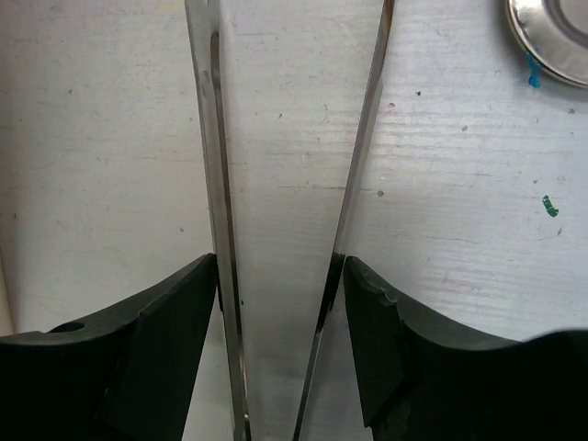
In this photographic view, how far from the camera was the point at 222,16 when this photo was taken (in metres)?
0.152

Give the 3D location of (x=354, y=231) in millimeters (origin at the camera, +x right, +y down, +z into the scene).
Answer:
(25, 2, 149)

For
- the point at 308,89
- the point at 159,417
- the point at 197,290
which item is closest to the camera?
the point at 159,417

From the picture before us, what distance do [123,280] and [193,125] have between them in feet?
0.274

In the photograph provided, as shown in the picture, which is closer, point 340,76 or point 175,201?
point 340,76

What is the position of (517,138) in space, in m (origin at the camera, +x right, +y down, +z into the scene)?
(0.083, -0.033, 0.133)

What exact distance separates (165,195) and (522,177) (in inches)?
5.87

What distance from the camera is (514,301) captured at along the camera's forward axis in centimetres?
13.9

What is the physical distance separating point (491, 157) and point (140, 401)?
13.9cm

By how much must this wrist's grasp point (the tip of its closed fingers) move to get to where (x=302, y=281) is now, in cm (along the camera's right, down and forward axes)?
(1.0, 0.8, 0.7)

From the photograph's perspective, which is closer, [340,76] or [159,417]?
[159,417]

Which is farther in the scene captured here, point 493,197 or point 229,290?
point 229,290

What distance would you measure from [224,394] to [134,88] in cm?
14.9

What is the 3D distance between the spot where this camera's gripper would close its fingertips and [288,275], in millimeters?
10

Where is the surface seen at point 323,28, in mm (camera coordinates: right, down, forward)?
(12, -79, 144)

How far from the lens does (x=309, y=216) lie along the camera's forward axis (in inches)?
6.02

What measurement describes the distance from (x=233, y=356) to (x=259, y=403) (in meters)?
0.026

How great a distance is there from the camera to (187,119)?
16.0cm

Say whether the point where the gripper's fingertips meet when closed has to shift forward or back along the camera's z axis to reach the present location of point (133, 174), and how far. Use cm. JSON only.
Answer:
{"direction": "forward", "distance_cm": 2.0}

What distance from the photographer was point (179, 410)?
0.108m

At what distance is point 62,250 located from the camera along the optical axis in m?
0.183

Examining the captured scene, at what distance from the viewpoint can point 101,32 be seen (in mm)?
165

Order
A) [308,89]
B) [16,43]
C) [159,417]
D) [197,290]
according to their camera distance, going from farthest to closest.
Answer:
[16,43]
[308,89]
[197,290]
[159,417]

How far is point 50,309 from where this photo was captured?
0.188 m

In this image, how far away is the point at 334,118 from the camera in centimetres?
14.7

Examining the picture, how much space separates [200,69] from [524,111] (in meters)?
0.131

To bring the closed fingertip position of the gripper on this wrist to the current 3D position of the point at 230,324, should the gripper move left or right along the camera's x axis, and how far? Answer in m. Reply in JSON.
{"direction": "left", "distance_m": 0.023}
